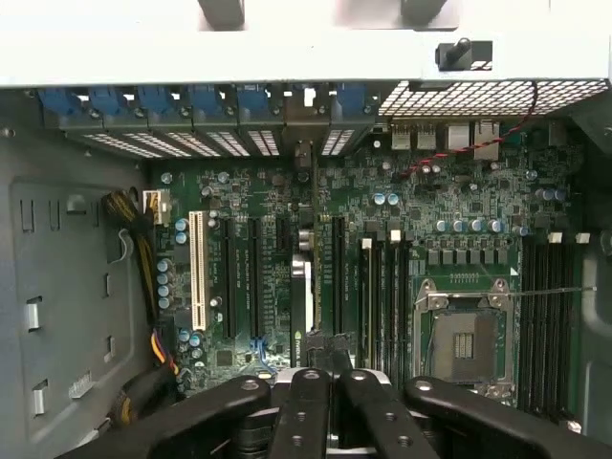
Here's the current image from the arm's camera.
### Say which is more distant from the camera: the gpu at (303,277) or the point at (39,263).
The gpu at (303,277) is farther.

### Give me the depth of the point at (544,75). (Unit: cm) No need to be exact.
Somewhere near 13 cm.

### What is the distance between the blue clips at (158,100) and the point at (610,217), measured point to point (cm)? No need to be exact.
30 cm or so.

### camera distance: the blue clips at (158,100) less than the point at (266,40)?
no

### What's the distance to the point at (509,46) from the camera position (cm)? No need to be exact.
I'd say 13 cm.

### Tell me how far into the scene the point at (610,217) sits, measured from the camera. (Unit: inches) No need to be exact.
Close to 10 in.

